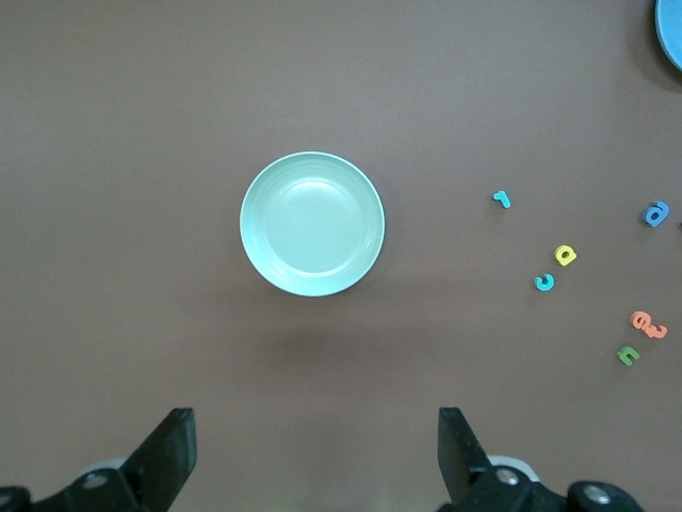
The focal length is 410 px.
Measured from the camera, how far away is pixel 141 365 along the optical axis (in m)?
0.631

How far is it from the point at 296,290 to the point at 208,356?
7.10 inches

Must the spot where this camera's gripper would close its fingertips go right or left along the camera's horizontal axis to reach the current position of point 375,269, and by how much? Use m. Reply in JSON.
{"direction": "right", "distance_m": 0.055}

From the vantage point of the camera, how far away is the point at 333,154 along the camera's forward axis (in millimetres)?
571

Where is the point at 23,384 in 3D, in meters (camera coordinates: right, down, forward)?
(-0.502, 0.194, 0.641)

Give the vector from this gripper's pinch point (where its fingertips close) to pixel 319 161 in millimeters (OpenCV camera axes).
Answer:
(-24, -196, 394)

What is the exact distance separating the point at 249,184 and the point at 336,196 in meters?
0.123

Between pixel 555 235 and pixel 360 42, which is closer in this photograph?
pixel 360 42

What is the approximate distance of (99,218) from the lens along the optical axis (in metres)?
0.594

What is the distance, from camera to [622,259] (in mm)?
586

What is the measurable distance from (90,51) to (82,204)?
207mm

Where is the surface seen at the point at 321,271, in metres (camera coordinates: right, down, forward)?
(-0.033, 0.015, 0.593)

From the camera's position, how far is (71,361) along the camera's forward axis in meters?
0.633

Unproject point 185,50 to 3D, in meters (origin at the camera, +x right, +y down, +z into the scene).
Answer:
(-0.213, -0.282, 0.551)

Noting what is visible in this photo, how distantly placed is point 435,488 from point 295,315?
35.9 cm

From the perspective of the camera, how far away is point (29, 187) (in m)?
0.588

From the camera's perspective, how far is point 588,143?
0.560m

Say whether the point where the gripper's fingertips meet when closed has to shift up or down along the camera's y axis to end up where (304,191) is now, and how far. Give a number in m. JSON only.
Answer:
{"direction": "up", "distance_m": 0.158}

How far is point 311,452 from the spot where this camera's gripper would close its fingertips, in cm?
54.3

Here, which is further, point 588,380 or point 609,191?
point 588,380

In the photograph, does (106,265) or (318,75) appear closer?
(318,75)

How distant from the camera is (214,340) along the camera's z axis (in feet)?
2.038

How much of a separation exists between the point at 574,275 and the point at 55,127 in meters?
0.765

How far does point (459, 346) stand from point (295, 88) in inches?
17.14

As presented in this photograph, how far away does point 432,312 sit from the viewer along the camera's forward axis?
0.606m
